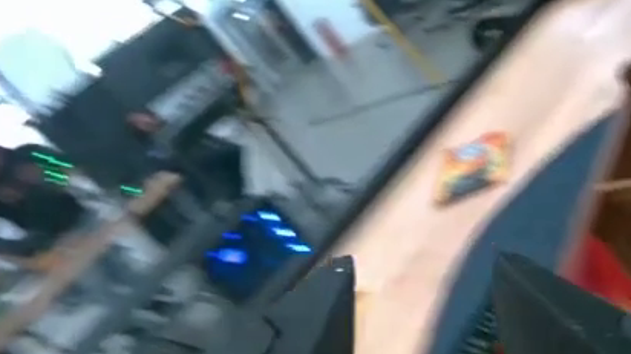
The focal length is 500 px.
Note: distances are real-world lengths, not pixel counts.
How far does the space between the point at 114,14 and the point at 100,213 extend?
4.363 feet

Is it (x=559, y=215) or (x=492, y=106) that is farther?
(x=492, y=106)

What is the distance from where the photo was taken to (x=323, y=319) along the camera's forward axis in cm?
7.4

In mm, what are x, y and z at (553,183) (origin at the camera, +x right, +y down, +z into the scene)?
(166, 4, 328)

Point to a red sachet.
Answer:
(613, 284)

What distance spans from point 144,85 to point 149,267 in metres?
0.978

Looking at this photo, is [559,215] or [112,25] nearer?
[559,215]

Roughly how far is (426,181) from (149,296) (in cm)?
236.0

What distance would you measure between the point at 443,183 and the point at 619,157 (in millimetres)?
228

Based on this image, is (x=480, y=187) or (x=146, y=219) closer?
(x=480, y=187)

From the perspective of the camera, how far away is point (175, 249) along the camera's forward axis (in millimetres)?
2682

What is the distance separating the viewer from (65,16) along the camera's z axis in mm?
3139

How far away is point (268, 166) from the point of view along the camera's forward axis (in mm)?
3391

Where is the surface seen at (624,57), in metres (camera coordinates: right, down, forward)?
(0.265, -0.103, 0.397)

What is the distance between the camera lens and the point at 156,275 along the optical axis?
2617 mm

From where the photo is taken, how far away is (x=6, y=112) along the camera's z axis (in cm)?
293.3

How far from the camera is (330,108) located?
4483 millimetres

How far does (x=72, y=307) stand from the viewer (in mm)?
2655
